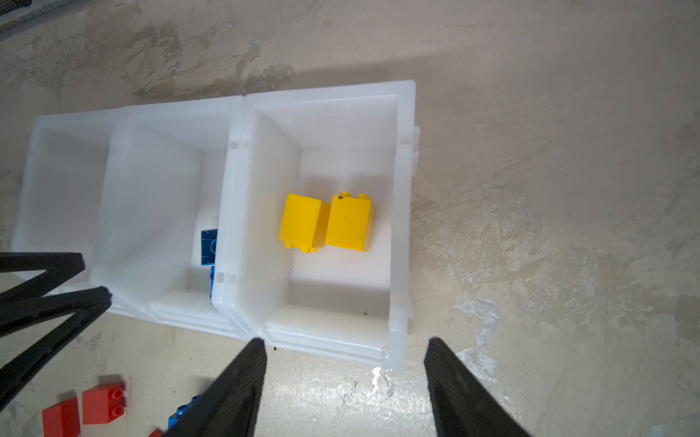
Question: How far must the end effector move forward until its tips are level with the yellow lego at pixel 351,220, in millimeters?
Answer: 111 mm.

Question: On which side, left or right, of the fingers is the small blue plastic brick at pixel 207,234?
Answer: Left.

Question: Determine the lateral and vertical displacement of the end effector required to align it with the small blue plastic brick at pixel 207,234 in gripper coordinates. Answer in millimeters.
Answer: 134 mm left, 38 mm down.

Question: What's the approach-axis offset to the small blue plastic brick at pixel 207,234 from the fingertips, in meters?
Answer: 0.149 m.

